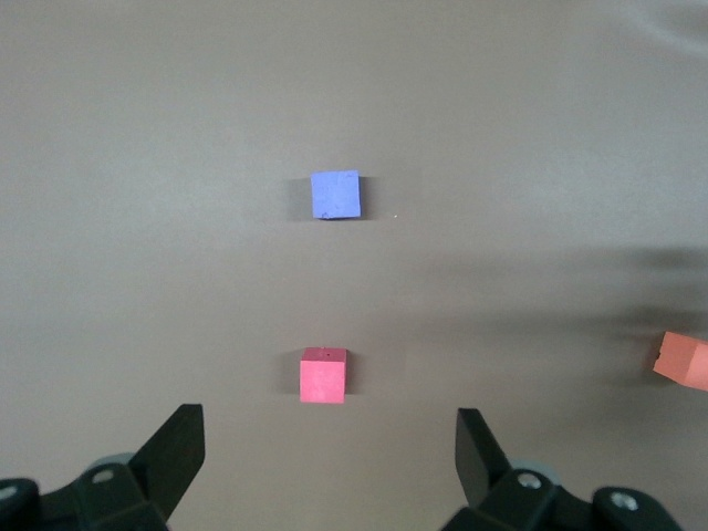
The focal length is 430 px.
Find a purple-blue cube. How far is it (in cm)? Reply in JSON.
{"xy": [335, 195], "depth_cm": 55.4}
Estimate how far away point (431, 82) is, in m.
0.592
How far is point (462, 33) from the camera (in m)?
0.585
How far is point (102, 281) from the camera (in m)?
0.628
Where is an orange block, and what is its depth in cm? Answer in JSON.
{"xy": [683, 360], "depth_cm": 58.8}
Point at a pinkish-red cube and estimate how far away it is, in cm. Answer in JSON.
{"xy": [323, 375], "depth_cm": 58.1}
